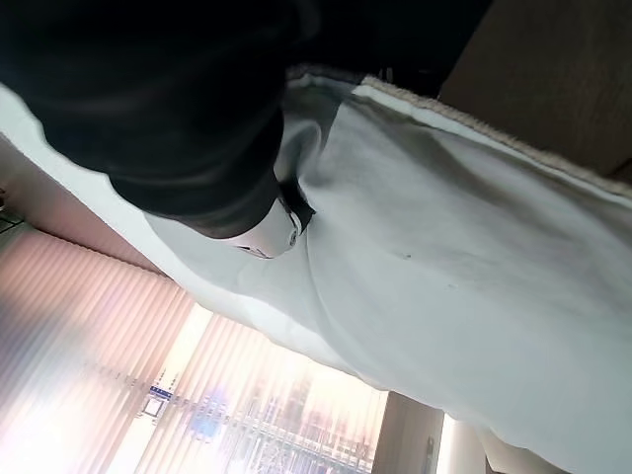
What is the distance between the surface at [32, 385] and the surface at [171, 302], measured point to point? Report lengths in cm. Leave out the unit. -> 87.0
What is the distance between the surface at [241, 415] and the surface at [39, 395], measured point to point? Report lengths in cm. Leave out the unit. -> 115.8
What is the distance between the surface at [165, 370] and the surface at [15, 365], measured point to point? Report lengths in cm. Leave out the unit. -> 87.5
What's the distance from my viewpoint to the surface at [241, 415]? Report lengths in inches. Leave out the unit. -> 67.9
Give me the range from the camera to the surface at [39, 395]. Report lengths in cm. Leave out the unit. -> 175.6
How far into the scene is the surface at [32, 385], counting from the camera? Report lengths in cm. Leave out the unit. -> 177.0
